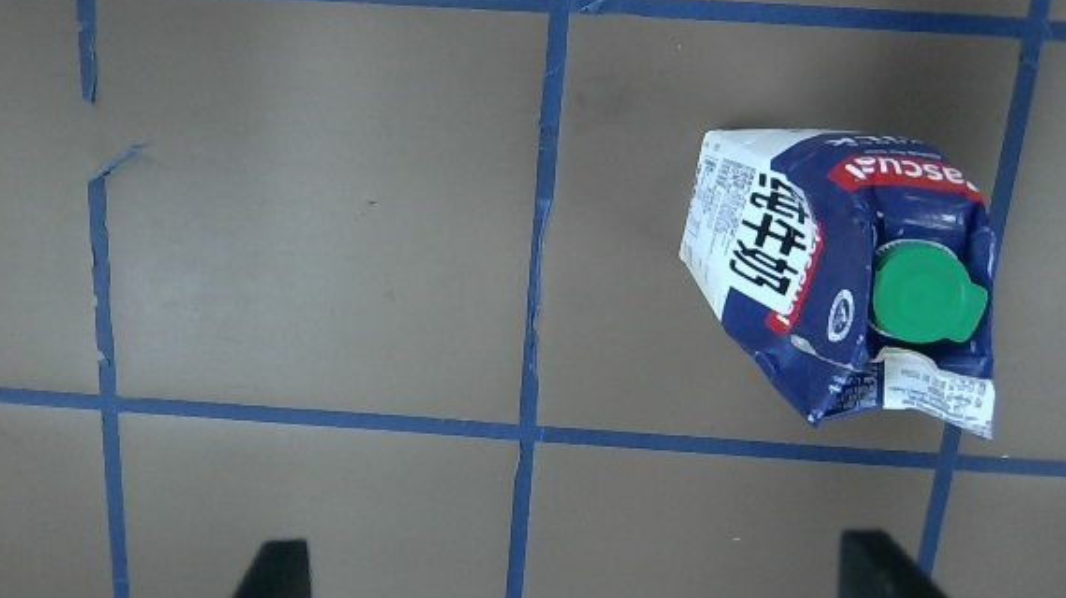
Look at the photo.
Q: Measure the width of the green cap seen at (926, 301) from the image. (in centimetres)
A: 3cm
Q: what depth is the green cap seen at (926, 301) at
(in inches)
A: 11in
